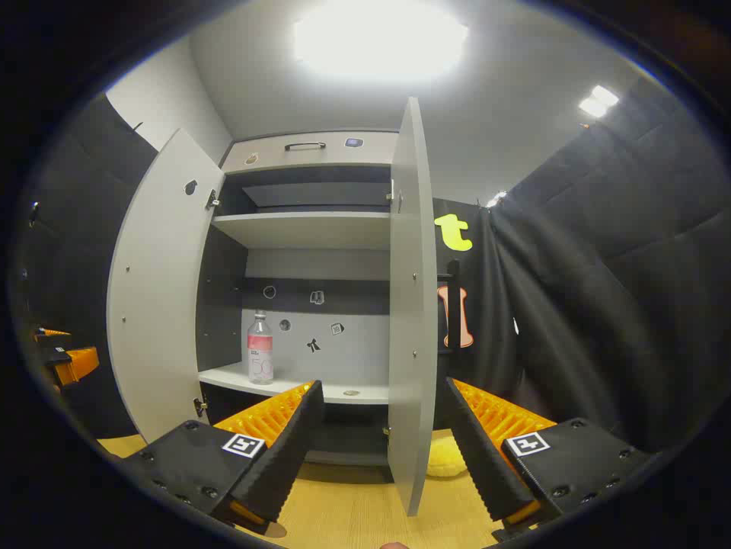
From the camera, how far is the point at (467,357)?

91.5cm

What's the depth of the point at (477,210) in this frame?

129.2cm

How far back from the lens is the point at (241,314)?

81.2cm

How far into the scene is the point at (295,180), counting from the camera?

73.3cm

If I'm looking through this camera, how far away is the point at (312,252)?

85.8cm

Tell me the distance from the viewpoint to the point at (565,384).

59.5cm

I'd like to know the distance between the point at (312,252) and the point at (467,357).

79.4cm

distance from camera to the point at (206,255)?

66.2cm

